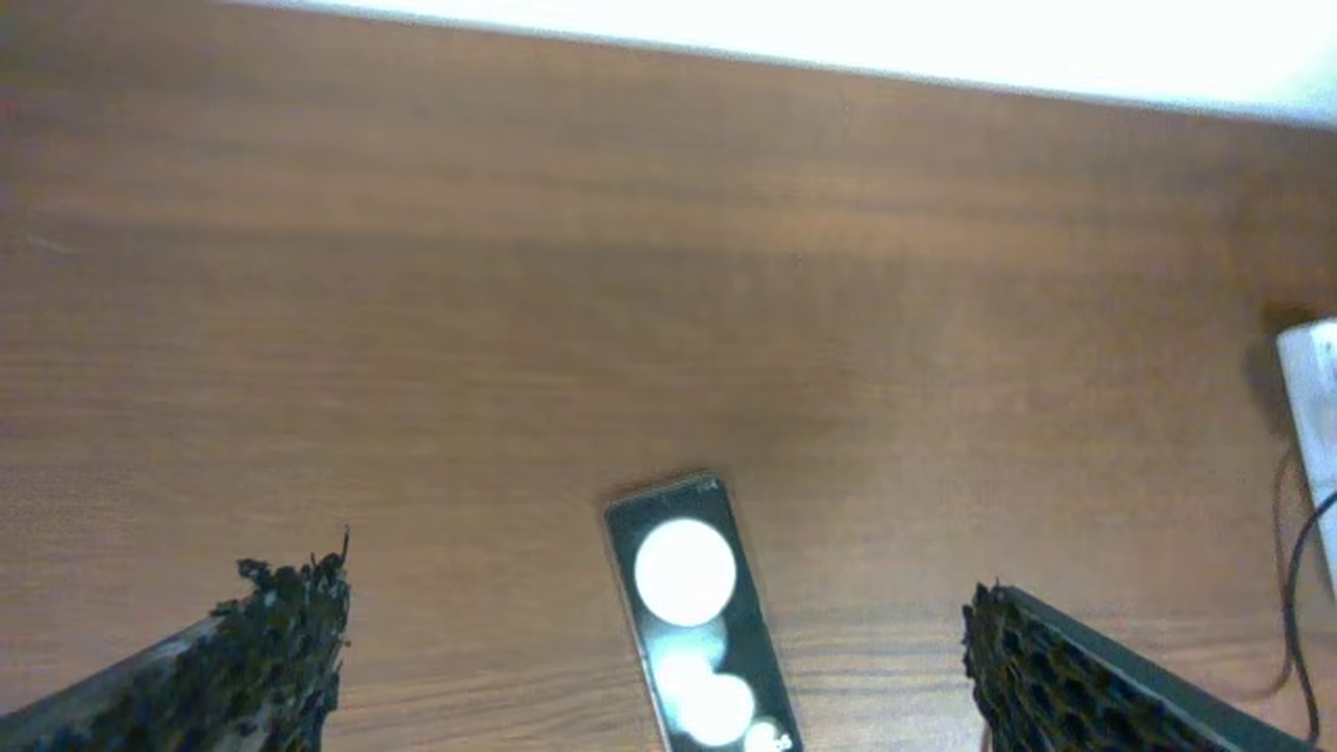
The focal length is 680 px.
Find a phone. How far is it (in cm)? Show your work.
Position in the image: (690, 588)
Edges: (639, 645), (759, 609)
Span in the image = √((759 − 639)² + (645 − 609)²) = 125 px
True span ≈ 7.0 cm
Distance from the camera = focal length × true span / span in the image = 680 × 7.0 / 125 = 38.1 cm
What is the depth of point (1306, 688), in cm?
45.4
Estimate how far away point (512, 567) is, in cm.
36.5
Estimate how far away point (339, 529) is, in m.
0.351
